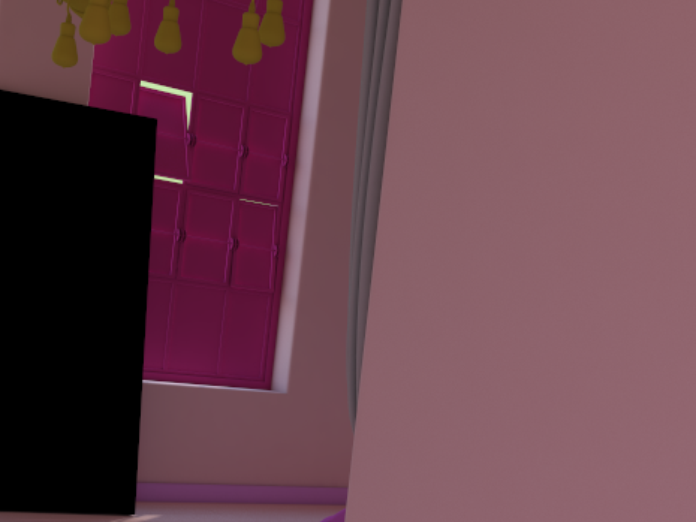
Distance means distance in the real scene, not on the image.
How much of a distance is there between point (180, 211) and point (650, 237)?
5950 mm

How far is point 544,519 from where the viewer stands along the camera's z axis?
272 centimetres

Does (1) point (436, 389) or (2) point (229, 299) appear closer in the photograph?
(1) point (436, 389)

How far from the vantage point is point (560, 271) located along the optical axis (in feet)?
9.12

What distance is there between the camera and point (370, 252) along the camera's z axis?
3.41 meters

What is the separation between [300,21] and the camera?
879cm

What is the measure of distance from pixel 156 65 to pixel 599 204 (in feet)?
19.2

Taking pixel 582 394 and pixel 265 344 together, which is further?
pixel 265 344

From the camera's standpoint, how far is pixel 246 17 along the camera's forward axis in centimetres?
477

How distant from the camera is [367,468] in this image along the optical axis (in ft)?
10.7

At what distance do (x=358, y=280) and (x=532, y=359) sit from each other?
2.52 feet

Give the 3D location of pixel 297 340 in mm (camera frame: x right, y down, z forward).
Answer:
(-320, 509, 8549)

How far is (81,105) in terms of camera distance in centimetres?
759

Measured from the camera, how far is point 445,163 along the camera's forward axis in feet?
10.3

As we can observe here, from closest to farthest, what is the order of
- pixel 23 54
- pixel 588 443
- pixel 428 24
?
pixel 588 443
pixel 428 24
pixel 23 54

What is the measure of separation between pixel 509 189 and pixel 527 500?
691mm

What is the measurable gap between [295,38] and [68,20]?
333 cm

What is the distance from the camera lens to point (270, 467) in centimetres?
844

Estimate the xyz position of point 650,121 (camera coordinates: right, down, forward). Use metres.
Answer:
(0.60, -0.28, 2.63)

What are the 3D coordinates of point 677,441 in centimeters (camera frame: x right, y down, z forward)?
(62, 34, 245)

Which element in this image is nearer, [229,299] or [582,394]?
[582,394]

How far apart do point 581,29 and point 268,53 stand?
598 cm

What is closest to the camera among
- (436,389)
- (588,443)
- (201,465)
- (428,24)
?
(588,443)
